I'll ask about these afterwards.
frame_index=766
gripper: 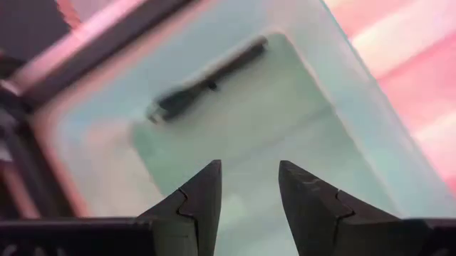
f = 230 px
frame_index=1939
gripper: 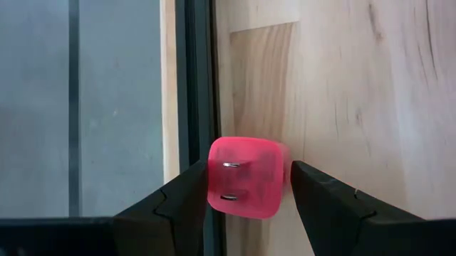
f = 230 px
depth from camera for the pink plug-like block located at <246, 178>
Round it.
About 9 cm from the camera.

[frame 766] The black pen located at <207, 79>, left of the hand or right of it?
Left, as far as I can tell.

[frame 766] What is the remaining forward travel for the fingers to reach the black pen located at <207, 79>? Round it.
10 cm forward.

